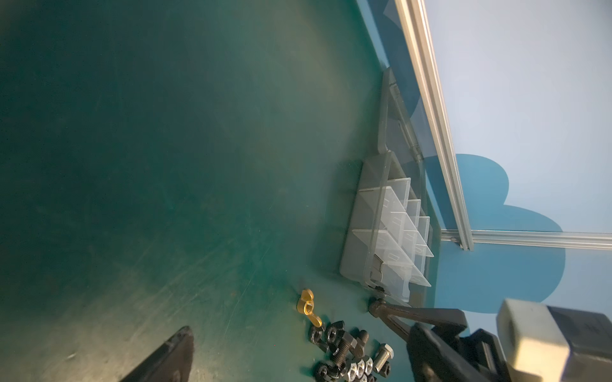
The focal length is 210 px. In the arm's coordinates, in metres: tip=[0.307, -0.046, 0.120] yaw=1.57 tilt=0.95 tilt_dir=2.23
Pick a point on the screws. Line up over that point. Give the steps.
Screws: at (342, 347)
Spot straight below the gripper: (201, 275)
Offset right in the picture ~ 0.184 m
Offset up in the picture ~ -0.125 m
Picture right, in the arm's axes = (cos(yaw), sin(yaw)) = (cos(1.57), sin(1.57)) = (0.001, 1.000)
Picture up, in the arm's axes = (-sin(yaw), cos(yaw)) = (-1.000, 0.001)
Move = offset right * picture right + offset up * picture up = 0.184 * (0.001, 1.000) + (-0.125) * (-1.000, 0.001) = (0.125, 0.184) m
Target = tip + move = (0.307, -0.046) + (0.125, 0.184) = (0.432, 0.138) m
Length of the move = sqrt(0.125**2 + 0.184**2) = 0.222 m
Lined up before moving (within 0.02 m)? 0.222 >= 0.02, so no
